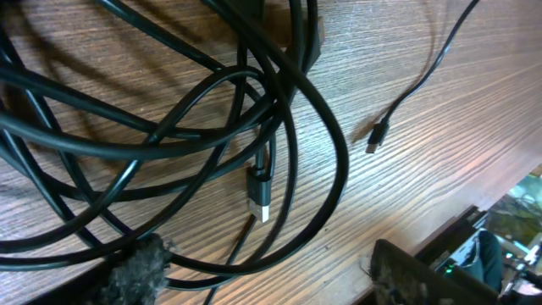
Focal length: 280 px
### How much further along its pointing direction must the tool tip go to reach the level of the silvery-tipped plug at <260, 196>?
1.8in along the approach axis.

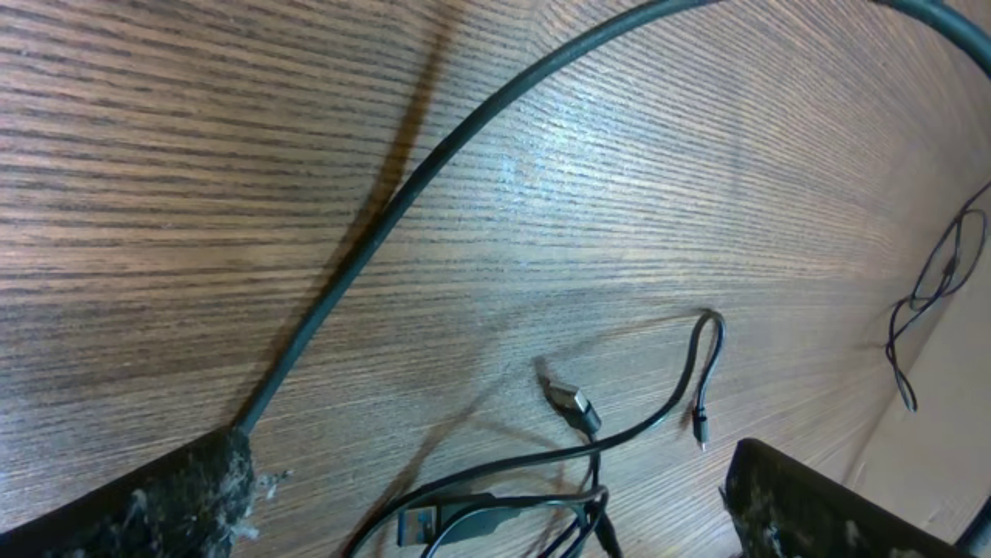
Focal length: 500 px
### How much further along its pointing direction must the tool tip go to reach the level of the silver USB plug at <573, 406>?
3.2in along the approach axis.

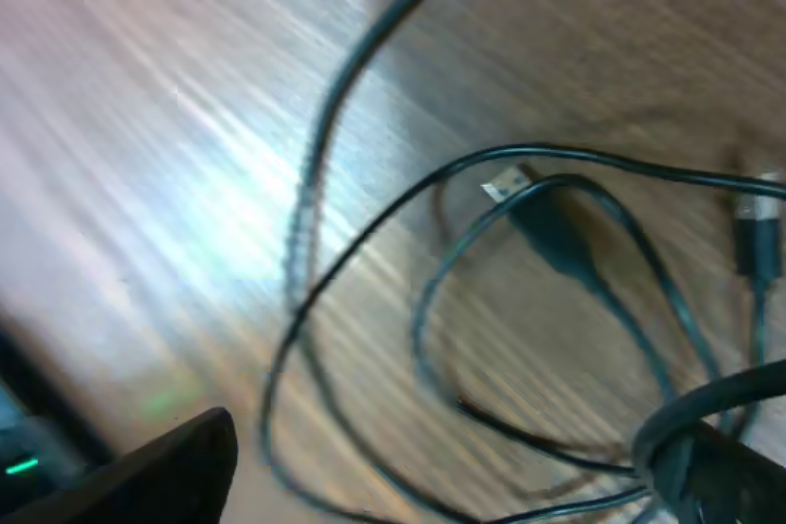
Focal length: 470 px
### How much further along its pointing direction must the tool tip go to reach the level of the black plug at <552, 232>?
2.8in along the approach axis.

